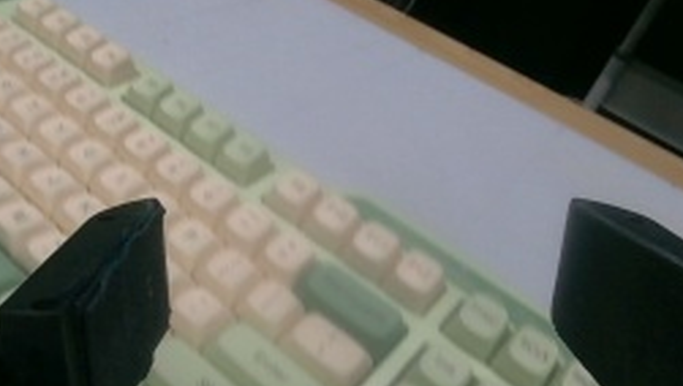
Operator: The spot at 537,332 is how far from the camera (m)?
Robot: 0.199 m
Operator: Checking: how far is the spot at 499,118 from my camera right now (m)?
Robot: 0.407 m
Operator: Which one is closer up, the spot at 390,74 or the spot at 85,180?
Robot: the spot at 85,180
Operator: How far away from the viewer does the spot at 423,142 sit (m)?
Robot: 0.358 m
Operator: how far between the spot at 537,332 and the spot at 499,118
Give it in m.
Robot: 0.234 m
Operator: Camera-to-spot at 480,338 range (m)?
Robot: 0.196 m
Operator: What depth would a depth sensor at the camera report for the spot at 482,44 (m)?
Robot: 1.822 m
